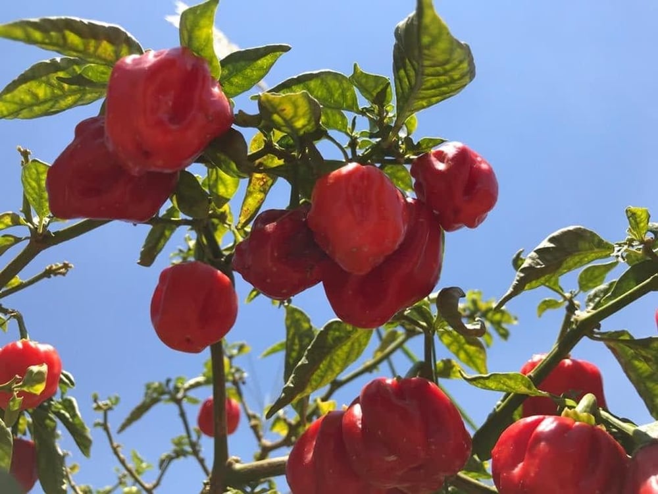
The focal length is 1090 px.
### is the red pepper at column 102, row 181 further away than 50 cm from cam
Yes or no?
no

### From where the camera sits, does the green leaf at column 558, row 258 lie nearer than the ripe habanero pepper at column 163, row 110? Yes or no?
no

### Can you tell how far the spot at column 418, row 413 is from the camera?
43.8 cm

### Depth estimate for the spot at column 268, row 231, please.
39.2 cm

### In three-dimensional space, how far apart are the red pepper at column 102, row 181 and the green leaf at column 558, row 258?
17.6 cm

